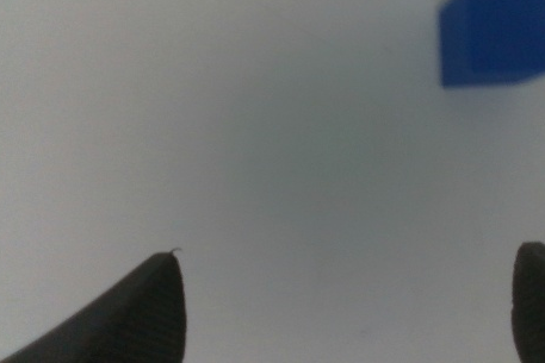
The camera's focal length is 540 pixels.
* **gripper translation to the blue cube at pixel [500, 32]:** Right 8.1 centimeters, up 2.5 centimeters, forward 17.3 centimeters
